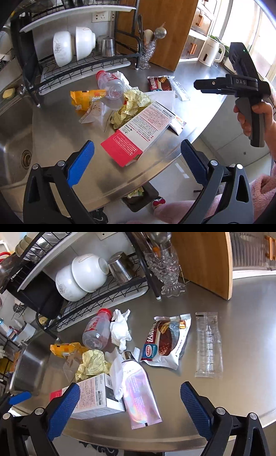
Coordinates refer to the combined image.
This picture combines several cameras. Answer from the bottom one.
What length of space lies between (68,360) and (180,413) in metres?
0.259

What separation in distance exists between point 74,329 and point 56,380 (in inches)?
7.66

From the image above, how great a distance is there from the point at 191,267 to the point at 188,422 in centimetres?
33.3

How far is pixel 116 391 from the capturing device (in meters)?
0.177

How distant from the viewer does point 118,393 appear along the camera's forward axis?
0.176 metres

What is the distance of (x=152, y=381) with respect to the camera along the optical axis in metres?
0.225

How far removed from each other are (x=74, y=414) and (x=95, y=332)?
0.173 meters

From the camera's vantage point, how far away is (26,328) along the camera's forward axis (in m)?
0.642

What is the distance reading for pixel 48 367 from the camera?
392 mm

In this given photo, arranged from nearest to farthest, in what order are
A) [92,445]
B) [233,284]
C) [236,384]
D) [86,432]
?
[236,384] < [86,432] < [233,284] < [92,445]

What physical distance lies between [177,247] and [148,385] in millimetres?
319

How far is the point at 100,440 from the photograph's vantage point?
0.634ft

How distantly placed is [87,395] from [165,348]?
0.494ft

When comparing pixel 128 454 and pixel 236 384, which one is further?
pixel 128 454

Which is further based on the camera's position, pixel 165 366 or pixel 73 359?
pixel 73 359

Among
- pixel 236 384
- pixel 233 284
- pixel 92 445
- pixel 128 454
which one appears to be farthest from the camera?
pixel 92 445

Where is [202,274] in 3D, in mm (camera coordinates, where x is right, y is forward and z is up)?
(158, 261, 166)

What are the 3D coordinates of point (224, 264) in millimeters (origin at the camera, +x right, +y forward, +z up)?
(168, 177, 152)

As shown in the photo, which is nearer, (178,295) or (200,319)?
(200,319)

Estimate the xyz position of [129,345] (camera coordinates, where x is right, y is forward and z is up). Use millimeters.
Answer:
(-20, 291, -3)

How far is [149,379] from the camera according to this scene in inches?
9.01

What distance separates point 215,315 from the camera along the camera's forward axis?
0.238 meters

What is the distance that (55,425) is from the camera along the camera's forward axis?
2.33 inches
